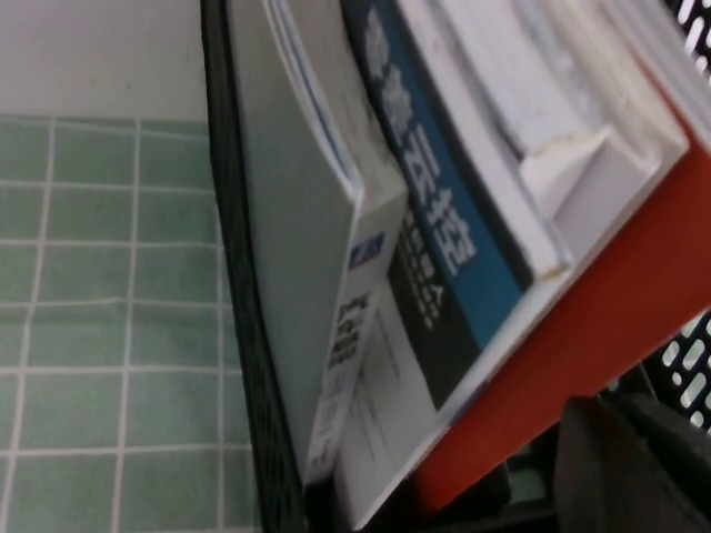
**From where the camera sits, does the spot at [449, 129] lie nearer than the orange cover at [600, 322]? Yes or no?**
Yes

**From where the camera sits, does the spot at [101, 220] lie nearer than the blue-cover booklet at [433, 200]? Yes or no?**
No

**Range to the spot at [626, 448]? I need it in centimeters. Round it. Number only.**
9

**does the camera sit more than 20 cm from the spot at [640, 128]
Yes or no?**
No

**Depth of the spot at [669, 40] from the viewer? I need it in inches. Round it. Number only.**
4

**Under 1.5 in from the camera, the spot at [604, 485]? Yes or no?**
No

